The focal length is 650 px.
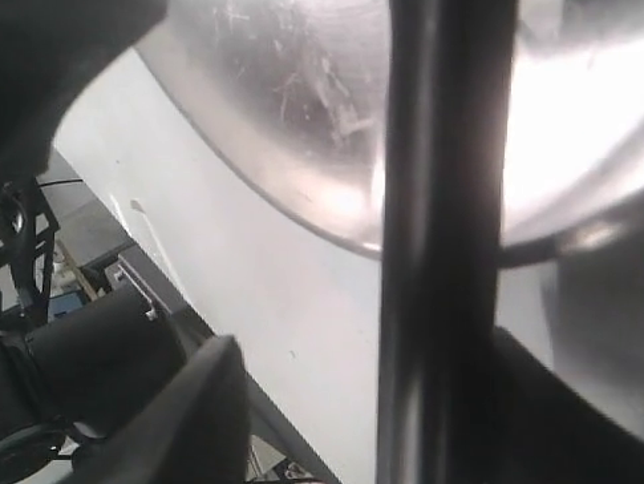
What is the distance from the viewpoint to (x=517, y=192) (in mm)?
118

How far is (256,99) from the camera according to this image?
0.618 feet

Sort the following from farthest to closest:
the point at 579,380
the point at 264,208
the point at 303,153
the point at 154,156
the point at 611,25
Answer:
the point at 154,156 → the point at 264,208 → the point at 303,153 → the point at 579,380 → the point at 611,25

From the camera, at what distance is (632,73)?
0.292 feet

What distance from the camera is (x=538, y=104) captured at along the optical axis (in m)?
0.105

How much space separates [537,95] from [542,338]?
53 mm

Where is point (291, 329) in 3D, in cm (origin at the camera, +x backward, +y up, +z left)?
(-26.4, -3.5, 1.2)

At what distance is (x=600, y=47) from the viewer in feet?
0.298

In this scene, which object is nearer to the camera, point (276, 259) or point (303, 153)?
point (303, 153)

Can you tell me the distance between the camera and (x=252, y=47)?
176 millimetres

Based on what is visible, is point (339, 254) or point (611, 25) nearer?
point (611, 25)

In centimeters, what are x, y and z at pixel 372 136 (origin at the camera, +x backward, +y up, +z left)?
(-14.6, 2.4, -1.1)

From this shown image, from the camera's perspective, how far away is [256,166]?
209 mm

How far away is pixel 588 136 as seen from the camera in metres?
0.100

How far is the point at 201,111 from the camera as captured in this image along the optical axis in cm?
22.7

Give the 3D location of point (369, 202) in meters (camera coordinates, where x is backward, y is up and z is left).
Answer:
(-0.160, 0.010, -0.012)

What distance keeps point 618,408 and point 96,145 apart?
14.73 inches

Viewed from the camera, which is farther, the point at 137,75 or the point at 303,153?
the point at 137,75

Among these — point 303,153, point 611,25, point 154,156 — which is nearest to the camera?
point 611,25

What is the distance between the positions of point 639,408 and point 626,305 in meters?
0.022

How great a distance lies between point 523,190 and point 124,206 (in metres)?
0.365

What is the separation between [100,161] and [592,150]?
0.390m

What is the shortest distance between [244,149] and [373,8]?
3.65 inches
